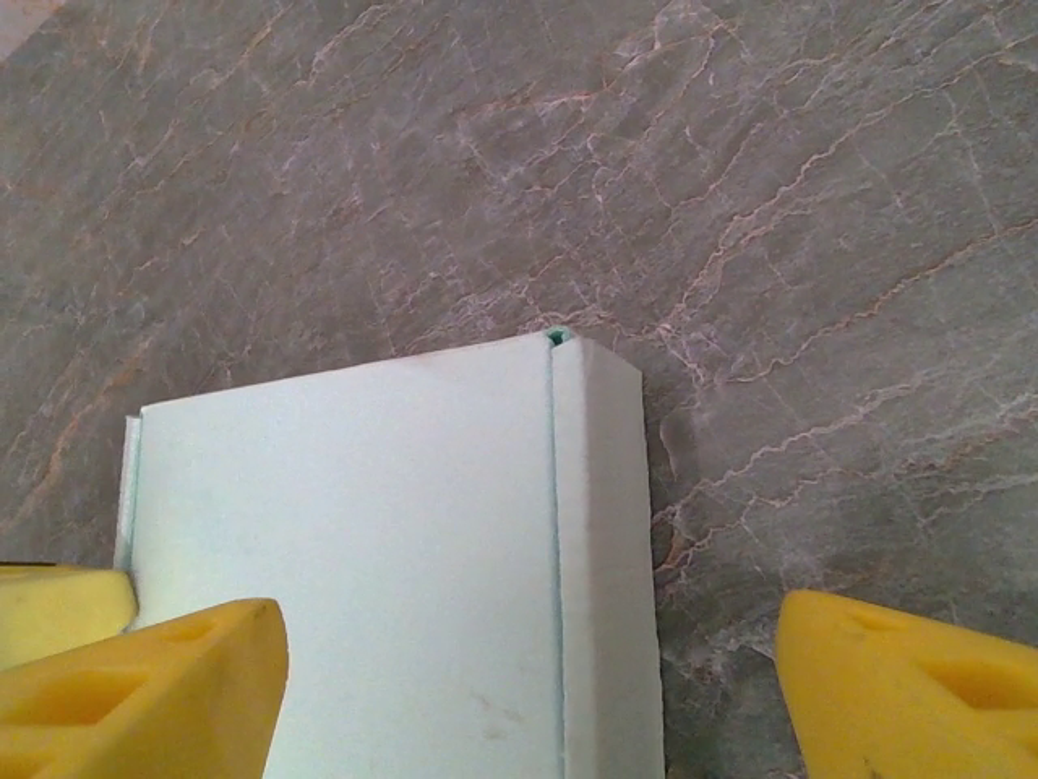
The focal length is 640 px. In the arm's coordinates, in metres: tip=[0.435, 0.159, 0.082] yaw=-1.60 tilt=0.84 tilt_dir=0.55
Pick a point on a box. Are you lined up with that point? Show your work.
Box: at (357, 552)
Going straight down, the gripper lands at: (589, 607)
Error right in the picture ≈ -0.055 m
Error up in the picture ≈ 0.008 m
Picture right, in the arm's axes = (cos(yaw), sin(yaw)) = (cos(-1.60), sin(-1.60)) = (-0.029, -1.000)
Picture up, in the arm's axes = (-sin(yaw), cos(yaw)) = (1.000, -0.029)
Move = error right × picture right + error up × picture up = -0.055 × (-0.029, -1.000) + 0.008 × (1.000, -0.029) = (0.010, 0.055) m
Goal = tip + move = (0.435, 0.159) + (0.010, 0.055) = (0.445, 0.214) m
Distance to move = √(0.010² + 0.055²) = 0.056 m
Lined up (within 0.02 m)? 0.056 ≥ 0.02, so no
